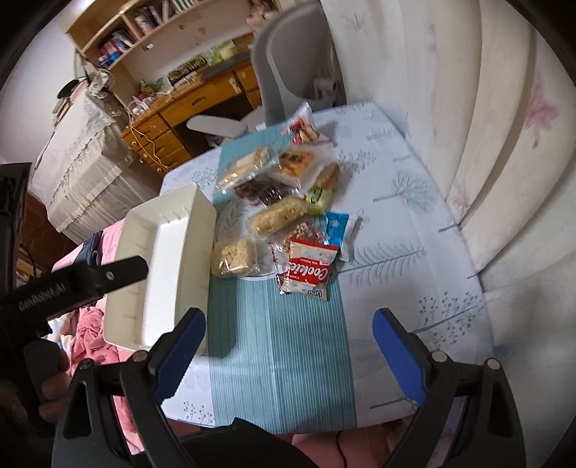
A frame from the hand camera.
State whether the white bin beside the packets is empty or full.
The white bin looks empty.
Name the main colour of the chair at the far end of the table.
Grey
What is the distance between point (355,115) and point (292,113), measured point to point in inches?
approximately 7.7 inches
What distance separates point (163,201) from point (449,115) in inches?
approximately 21.2 inches
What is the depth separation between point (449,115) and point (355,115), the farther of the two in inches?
approximately 11.1 inches
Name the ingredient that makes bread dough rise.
Yeast
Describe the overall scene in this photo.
A gripper's dark jaws reach in from the edges over a table with a floral patterned cloth. Several packaged items are clustered on the table beside a white bin. A grey chair, wooden drawers and pale curtains surround it.
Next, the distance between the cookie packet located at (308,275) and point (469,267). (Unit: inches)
approximately 10.8 inches
